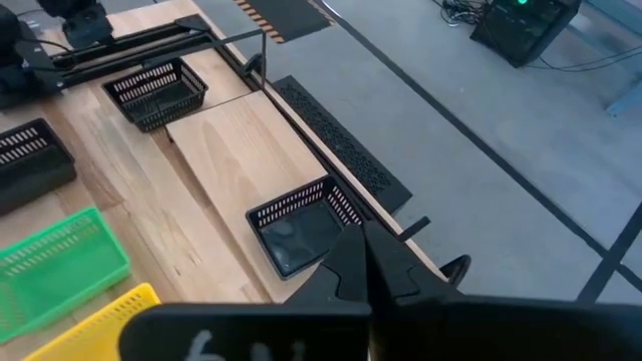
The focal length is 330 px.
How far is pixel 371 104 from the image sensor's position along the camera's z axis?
201.1 cm

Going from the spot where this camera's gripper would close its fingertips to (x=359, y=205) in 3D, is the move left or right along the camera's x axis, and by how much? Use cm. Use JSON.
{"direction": "right", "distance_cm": 5.3}

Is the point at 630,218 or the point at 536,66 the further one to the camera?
the point at 536,66

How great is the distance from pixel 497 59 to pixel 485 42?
189 millimetres

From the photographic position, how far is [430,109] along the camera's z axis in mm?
2093

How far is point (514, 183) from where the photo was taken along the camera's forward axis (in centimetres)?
190.2

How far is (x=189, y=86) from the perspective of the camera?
0.672m

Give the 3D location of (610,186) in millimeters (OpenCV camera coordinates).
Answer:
(1869, 31, 2059)

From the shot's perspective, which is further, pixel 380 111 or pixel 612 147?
pixel 612 147

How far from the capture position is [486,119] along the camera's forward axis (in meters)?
2.147

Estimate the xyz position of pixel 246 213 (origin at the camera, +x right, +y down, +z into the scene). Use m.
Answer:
(-0.127, 0.051, 0.515)

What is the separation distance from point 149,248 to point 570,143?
2.634m

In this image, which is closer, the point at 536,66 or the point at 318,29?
the point at 318,29

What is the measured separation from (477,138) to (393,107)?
0.577 m

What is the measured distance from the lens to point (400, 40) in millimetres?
2430

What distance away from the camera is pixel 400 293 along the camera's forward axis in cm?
6.4

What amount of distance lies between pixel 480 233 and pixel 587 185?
37.75 inches

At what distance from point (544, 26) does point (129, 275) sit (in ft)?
9.608

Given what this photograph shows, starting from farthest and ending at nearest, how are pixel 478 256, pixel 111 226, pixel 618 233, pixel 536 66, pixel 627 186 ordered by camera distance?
pixel 536 66 → pixel 627 186 → pixel 618 233 → pixel 478 256 → pixel 111 226

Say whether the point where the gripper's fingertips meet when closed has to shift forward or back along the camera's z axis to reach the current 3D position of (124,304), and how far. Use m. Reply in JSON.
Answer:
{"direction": "forward", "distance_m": 0.308}

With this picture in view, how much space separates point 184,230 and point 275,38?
1942 millimetres

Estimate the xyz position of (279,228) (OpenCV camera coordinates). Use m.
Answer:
(-0.074, 0.076, 0.520)

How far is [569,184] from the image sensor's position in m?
1.991

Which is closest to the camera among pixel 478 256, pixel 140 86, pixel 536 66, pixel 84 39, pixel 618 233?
pixel 84 39

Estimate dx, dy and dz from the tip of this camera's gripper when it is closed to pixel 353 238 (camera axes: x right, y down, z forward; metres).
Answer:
(-0.003, -0.003, -0.021)

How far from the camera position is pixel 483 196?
180.6 cm

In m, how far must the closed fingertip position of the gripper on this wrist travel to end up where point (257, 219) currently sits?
0.404
